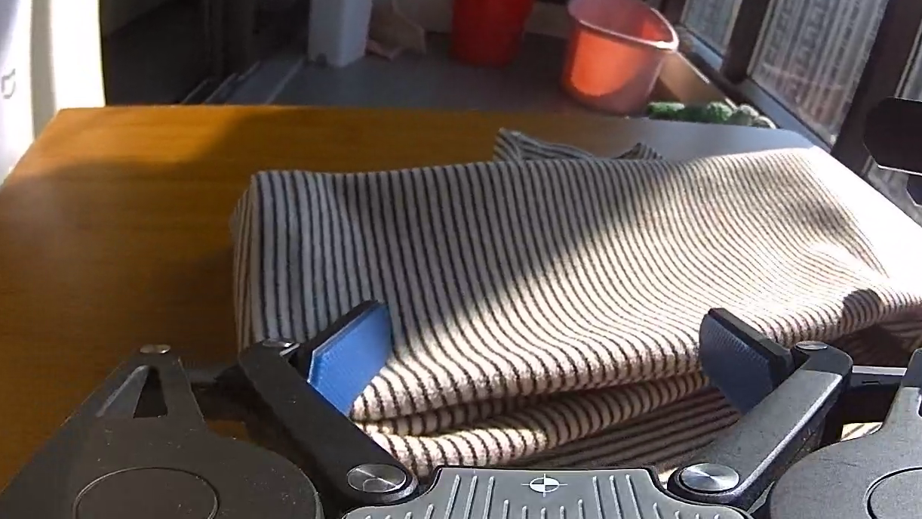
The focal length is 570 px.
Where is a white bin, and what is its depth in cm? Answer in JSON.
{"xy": [345, 4], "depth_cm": 166.5}
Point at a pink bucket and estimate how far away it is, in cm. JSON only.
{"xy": [616, 41], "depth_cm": 182.9}
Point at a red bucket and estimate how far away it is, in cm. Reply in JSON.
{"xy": [492, 11], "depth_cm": 197.8}
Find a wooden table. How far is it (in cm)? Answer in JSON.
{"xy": [111, 208], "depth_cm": 20.3}
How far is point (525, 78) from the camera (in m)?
2.026
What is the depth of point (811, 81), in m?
1.516
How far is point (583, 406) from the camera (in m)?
0.150
